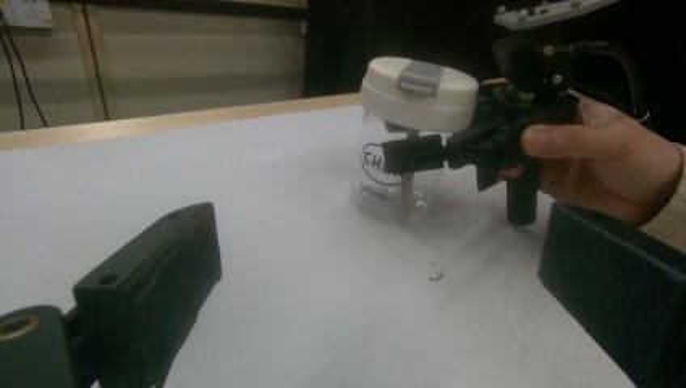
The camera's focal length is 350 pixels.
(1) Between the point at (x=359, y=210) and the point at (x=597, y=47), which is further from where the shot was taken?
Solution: point at (x=359, y=210)
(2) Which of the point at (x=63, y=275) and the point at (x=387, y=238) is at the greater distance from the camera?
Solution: point at (x=387, y=238)
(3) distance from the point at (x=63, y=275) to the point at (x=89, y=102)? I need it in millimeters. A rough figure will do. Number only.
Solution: 1351
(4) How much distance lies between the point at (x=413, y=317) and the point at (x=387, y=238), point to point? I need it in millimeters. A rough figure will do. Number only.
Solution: 75
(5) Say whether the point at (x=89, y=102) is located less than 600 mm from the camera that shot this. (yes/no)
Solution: No
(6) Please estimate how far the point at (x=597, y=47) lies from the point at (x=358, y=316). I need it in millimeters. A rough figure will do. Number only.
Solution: 211
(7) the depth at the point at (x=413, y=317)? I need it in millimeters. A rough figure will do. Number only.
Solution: 207
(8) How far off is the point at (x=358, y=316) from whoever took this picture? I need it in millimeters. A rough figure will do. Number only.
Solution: 202
